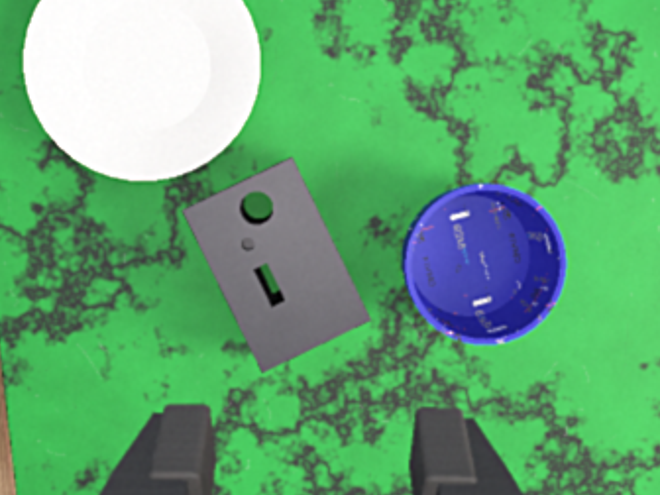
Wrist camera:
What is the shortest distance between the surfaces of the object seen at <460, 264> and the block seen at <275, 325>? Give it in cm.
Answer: 3.0
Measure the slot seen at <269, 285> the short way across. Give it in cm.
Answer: 1.0
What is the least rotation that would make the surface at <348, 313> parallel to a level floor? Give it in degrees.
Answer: 0
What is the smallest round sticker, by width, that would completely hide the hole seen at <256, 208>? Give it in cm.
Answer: 2.2
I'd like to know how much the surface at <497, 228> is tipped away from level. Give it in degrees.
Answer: 0
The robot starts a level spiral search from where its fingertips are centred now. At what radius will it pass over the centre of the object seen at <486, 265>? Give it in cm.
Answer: 12.8
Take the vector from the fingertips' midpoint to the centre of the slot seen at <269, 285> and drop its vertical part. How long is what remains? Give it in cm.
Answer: 3.5
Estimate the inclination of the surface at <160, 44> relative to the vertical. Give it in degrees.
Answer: 90
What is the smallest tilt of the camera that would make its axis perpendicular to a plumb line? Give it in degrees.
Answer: 82
